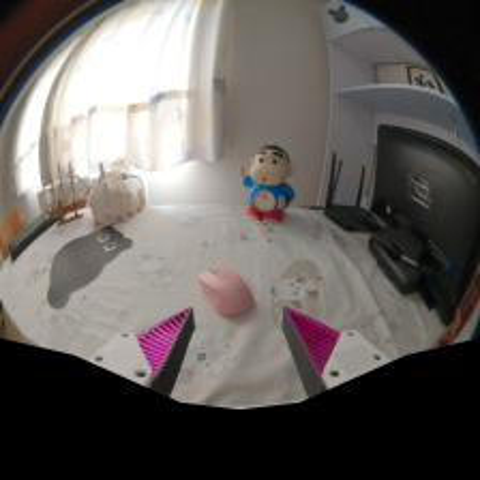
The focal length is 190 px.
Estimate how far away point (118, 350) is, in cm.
7.2
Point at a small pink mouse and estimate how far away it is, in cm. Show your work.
Location: (226, 288)
Opposite edges: (211, 299), (240, 281)
Apparent span = √((240 - 211)² + (299 - 281)²) = 34 px
Actual span ≈ 5.4 cm
Depth = focal length × actual span / apparent span = 190 × 5.4 / 34 = 30.2 cm
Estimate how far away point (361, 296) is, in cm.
30.7
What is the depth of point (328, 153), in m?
0.733
